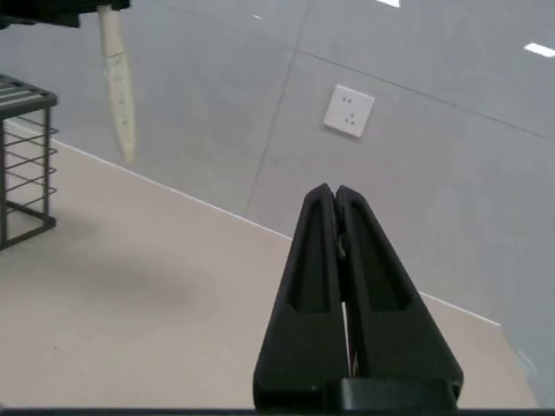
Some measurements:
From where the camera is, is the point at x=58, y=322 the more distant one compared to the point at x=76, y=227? No
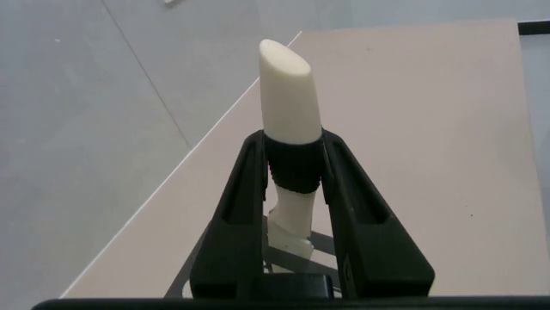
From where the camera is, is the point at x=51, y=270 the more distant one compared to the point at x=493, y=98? No
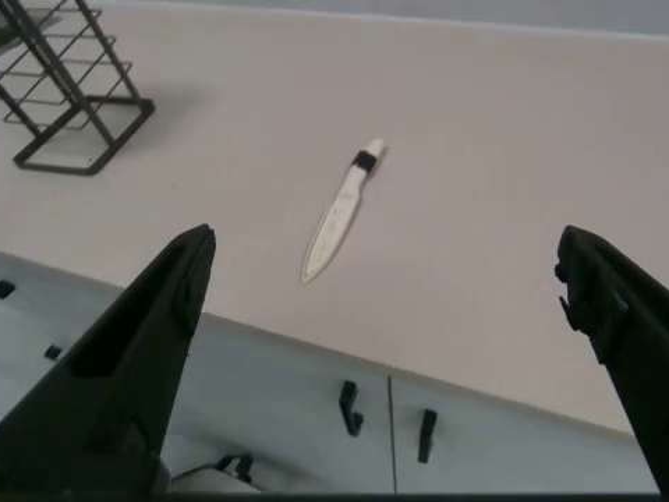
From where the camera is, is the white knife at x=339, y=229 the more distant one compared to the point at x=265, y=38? No
